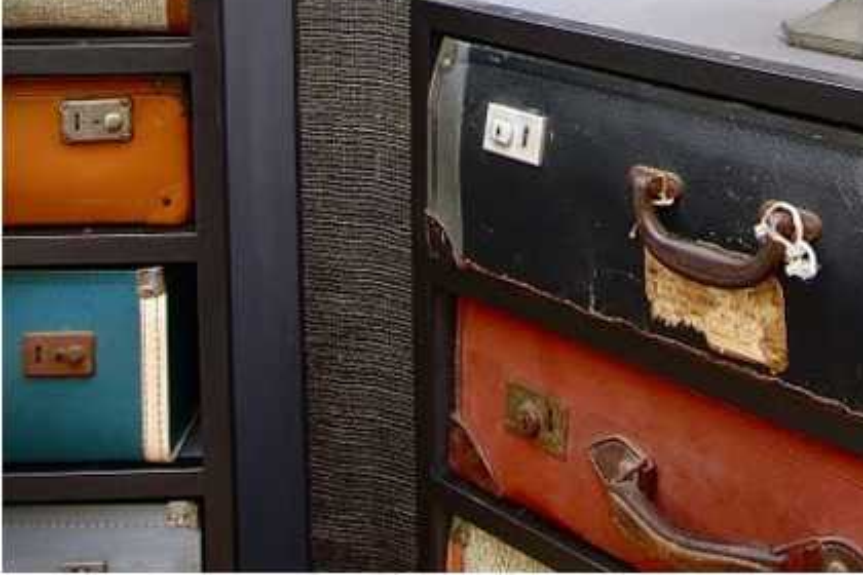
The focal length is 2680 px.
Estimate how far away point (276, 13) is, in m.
2.87
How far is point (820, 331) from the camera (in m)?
1.95
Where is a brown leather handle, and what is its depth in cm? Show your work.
Position in the image: (705, 253)
Opposite edges: (633, 210), (781, 263)
Span in the image = sqrt((781 - 633)^2 + (263 - 210)^2) = 157 px
Actual span ≈ 11.7 cm
Distance = focal length * actual span / span in the image = 2680 * 11.7 / 157 = 199.7 cm
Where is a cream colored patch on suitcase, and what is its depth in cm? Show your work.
Position in the image: (722, 315)
Opposite edges: (646, 280), (785, 341)
Span in the image = sqrt((785 - 646)^2 + (341 - 280)^2) = 152 px
Actual span ≈ 11.5 cm
Distance = focal length * actual span / span in the image = 2680 * 11.5 / 152 = 202.8 cm
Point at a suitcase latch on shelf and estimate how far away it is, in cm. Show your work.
Position in the image: (537, 417)
Opposite edges: (506, 389), (564, 444)
Span in the image = sqrt((564 - 506)^2 + (444 - 389)^2) = 80 px
Actual span ≈ 6.6 cm
Distance = focal length * actual span / span in the image = 2680 * 6.6 / 80 = 221.1 cm
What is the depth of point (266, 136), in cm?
285.9
